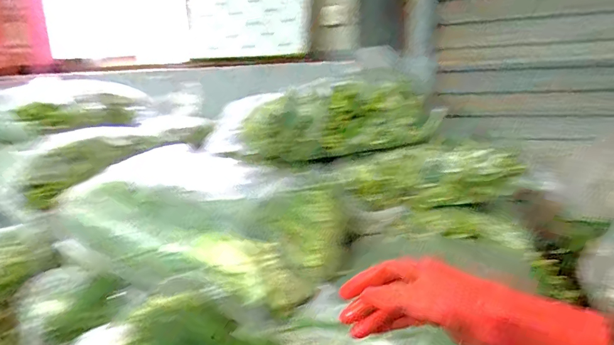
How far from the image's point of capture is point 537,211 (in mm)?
1031

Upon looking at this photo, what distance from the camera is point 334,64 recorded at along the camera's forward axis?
1557 mm

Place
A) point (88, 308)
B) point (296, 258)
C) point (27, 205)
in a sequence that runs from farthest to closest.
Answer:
point (27, 205), point (88, 308), point (296, 258)

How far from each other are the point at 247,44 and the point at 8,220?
3.377ft

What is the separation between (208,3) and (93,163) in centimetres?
107.8

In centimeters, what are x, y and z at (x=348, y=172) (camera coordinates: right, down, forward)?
(11.8, 0.1, 114.9)

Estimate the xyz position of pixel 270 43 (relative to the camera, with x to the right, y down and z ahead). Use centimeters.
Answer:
(-14.5, -51.0, 157.8)

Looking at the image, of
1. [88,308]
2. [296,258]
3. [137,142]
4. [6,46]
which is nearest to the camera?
[296,258]

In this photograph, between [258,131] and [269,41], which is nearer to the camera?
[258,131]

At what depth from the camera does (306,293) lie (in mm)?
756

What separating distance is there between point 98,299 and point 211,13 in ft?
4.76

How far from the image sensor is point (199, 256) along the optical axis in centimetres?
74.8

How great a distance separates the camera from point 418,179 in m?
1.11

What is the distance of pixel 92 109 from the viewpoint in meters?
1.45

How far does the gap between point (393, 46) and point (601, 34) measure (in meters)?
1.31

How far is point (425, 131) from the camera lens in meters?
1.12

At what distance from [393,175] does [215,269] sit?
601mm

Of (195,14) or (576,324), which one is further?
(195,14)

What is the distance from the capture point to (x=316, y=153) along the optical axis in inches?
44.84

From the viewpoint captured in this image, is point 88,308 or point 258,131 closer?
point 88,308

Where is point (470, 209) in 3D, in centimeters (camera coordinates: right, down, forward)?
(45.1, 10.1, 110.2)

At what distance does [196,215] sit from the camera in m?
0.87

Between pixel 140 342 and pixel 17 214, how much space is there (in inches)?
27.52
